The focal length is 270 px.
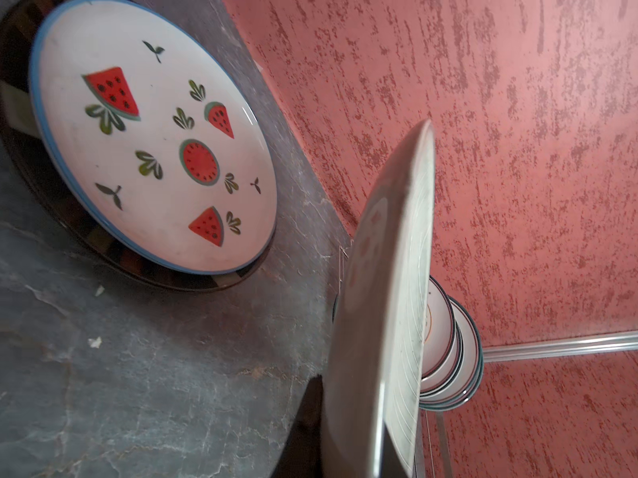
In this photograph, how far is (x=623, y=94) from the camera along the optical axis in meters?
0.361

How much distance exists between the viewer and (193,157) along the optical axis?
0.248 meters

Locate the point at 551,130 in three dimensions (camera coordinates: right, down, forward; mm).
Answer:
(381, -166, 412)

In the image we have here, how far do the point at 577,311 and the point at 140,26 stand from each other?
39.85 inches

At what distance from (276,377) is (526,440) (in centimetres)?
81.8

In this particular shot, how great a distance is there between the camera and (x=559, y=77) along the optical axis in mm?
367

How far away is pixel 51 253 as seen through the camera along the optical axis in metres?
0.166

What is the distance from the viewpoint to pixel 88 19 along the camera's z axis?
18.5 cm

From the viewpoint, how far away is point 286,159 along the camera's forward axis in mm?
437

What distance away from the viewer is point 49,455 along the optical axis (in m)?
0.147

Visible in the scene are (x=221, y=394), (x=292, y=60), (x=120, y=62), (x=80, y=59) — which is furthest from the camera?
(x=292, y=60)

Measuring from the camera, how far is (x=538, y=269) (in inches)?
23.64

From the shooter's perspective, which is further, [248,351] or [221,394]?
[248,351]

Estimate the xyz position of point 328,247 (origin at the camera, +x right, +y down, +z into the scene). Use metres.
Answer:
(0.020, 0.015, 0.497)

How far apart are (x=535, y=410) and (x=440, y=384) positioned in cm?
56.5

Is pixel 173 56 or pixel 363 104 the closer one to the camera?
pixel 173 56

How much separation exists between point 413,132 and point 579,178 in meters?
0.564
